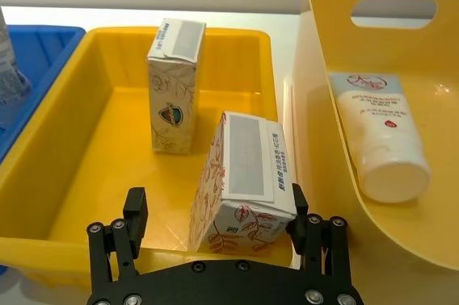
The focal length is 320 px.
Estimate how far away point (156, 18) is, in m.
0.45
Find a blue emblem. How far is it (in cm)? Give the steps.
Location: (172, 114)
Opposite edges: (165, 107), (180, 122)
Size in the image = sqrt((180 - 165)^2 + (122 - 107)^2) = 21 px
Actual size ≈ 1.7 cm
Depth = focal length * actual size / size in the image = 320 * 1.7 / 21 = 25.9 cm
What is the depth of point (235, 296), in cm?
10.6
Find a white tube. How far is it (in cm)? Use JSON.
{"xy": [378, 131], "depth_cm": 24.4}
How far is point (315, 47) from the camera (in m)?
0.20
